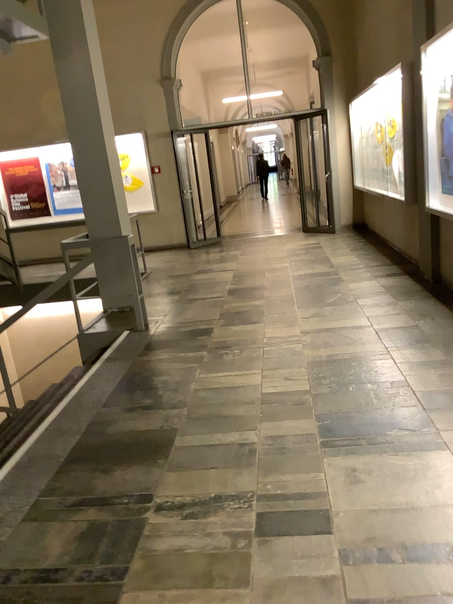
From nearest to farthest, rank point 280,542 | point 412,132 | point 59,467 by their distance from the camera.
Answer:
1. point 280,542
2. point 59,467
3. point 412,132

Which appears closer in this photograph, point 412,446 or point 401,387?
point 412,446

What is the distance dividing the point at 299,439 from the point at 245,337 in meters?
1.68

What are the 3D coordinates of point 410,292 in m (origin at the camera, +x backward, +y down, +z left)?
(-4.82, -0.07, -1.77)

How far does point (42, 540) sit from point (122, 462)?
58 centimetres

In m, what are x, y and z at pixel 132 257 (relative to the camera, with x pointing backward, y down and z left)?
(-4.70, -0.41, 0.90)

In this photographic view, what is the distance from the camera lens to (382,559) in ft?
5.72

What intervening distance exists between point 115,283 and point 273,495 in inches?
121

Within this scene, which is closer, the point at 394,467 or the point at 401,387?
the point at 394,467

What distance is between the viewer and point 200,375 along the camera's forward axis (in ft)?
11.7

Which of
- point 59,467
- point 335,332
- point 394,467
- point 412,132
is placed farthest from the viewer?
point 412,132

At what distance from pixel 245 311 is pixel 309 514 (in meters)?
2.94

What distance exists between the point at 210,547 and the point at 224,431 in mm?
865

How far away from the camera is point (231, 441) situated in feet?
8.65

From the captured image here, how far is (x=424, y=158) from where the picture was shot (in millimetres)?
4703

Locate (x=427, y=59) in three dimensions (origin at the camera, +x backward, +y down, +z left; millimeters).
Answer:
(-4340, -2101, -1739)

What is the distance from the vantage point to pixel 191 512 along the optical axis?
6.95ft

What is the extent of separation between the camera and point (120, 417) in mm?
3061

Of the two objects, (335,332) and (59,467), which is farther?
(335,332)

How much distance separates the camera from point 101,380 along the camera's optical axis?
3711 mm

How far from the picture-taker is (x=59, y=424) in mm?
3061

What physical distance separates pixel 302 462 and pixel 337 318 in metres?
2.13

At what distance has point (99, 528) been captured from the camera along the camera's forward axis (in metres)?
2.08
